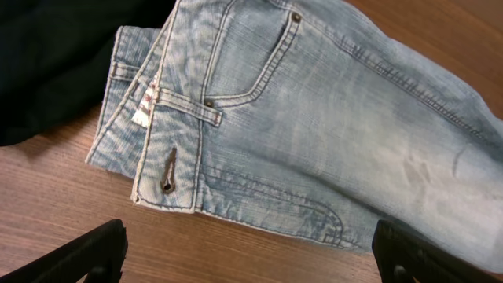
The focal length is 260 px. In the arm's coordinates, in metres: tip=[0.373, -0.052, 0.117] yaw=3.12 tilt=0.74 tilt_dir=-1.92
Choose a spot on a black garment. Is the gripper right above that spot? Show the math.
Black garment: pixel (56, 31)
Spot straight below the gripper: (208, 216)
Error right in the image ≈ -0.117 m
Error up in the image ≈ 0.128 m
Image right, in the arm's axes = (cos(yaw), sin(yaw)) = (cos(3.12), sin(3.12)) = (-1.000, 0.022)
Image up, in the arm's axes = (-sin(yaw), cos(yaw)) = (-0.022, -1.000)
Move = error right * image right + error up * image up = -0.117 * (-1.000, 0.022) + 0.128 * (-0.022, -1.000) = (0.114, -0.131) m
Goal = tip + move = (0.373, -0.052) + (0.114, -0.131) = (0.487, -0.183) m
Length of the move = sqrt(0.114^2 + (-0.131)^2) = 0.174 m
Lined up (within 0.02 m)? 0.174 >= 0.02, so no
